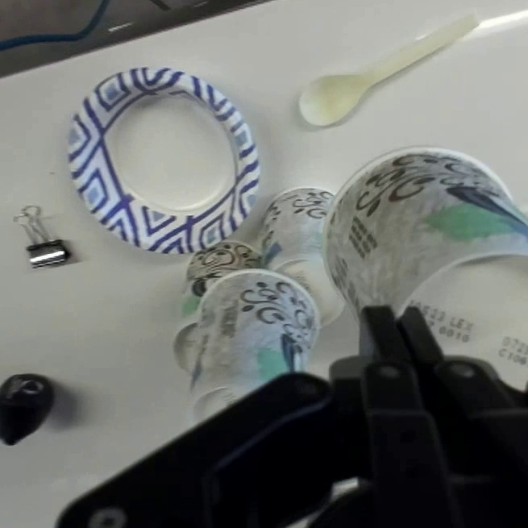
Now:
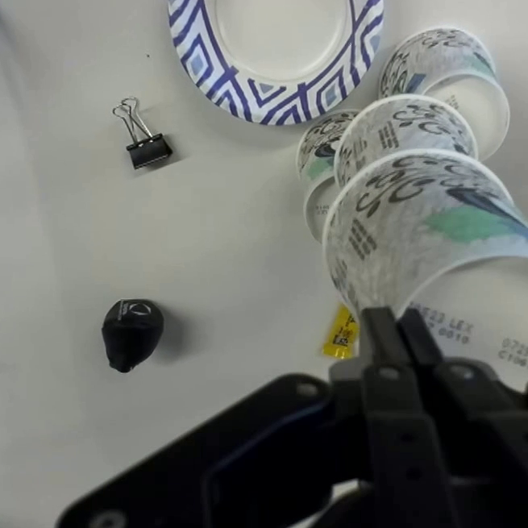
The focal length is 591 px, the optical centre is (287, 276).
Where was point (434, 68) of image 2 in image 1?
[287, 244]
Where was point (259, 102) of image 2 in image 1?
[149, 231]
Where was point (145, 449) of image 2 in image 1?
[29, 505]
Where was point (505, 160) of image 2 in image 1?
hidden
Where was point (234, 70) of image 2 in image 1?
[129, 198]
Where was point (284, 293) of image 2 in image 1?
[167, 384]
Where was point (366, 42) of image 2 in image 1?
[243, 198]
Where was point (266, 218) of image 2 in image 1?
[153, 320]
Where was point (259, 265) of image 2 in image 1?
[146, 358]
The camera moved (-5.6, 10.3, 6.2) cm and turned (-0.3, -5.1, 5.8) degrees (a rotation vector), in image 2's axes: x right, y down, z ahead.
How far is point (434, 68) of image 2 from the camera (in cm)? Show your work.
Match in image 1: (287, 244)
Lens distortion: small
With the camera's turn undone = (287, 244) rotated by (0.3, 5.1, -5.8) degrees = (336, 238)
Shift in y = 238 - 68 = 170 px
Pixels from centre = 238 - 276 = -38 px
Depth = (focal length × move down - pixels from centre × move ahead) / shift = (591 × 10.3 - (-38) × 6.2) / 170 = (6087.3 - (-235.6)) / 170 = 6322.9 / 170 = 37.2 cm
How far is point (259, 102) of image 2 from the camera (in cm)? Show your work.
Match in image 1: (149, 231)
Lens distortion: small
With the camera's turn undone = (149, 231) rotated by (0.3, 5.1, -5.8) degrees = (199, 240)
Shift in y = 240 - 102 = 138 px
Pixels from centre = 240 - 276 = -36 px
Depth = (focal length × move down - pixels from centre × move ahead) / shift = (591 × 10.3 - (-36) × 6.2) / 138 = (6087.3 - (-223.2)) / 138 = 6310.5 / 138 = 45.7 cm
